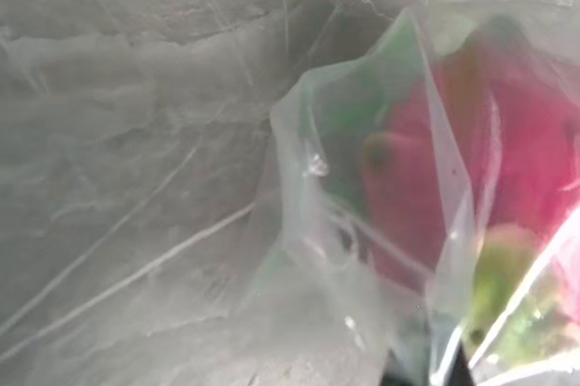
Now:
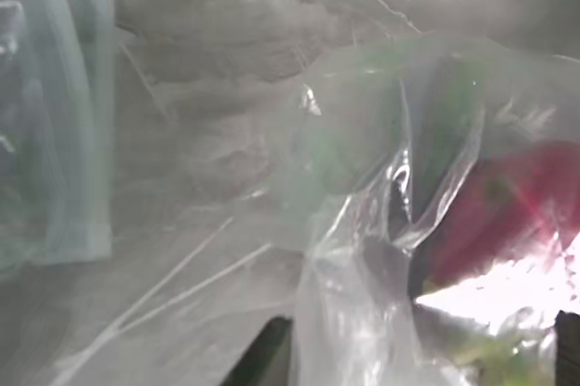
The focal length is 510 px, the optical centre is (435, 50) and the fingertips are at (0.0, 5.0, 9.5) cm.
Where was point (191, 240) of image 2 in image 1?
[70, 248]
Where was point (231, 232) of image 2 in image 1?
[128, 235]
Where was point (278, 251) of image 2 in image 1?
[193, 254]
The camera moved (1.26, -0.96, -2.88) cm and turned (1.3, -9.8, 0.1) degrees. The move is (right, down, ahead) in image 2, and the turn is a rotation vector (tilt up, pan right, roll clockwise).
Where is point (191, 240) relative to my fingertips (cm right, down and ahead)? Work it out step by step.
Same point in image 1: (70, 248)
Lens distortion: small
With the camera's turn undone = (70, 248) rotated by (-1.3, 9.8, -0.1) degrees = (186, 242)
Shift in x = 186 - 191 = -5 px, too small to triangulate
Depth by eye ≈ 15.7 cm
Right of the camera ≈ -7.5 cm
Down from the camera ≈ 5.5 cm
Offset = (right, down, depth) - fingertips = (-7.5, 5.5, 15.7) - (0.0, 5.0, 9.5) = (-7.5, 0.5, 6.2) cm
Between the fingers? no
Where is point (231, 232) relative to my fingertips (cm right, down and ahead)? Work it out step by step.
Same point in image 1: (128, 235)
Lens distortion: small
With the camera's turn undone = (128, 235) rotated by (-1.3, 9.8, -0.1) degrees = (235, 233)
Shift in x = 235 - 231 = 4 px, too small to triangulate
Depth by eye ≈ 16.6 cm
Right of the camera ≈ -6.6 cm
Down from the camera ≈ 5.5 cm
Offset = (right, down, depth) - fingertips = (-6.6, 5.5, 16.6) - (0.0, 5.0, 9.5) = (-6.6, 0.5, 7.1) cm
Between the fingers? no
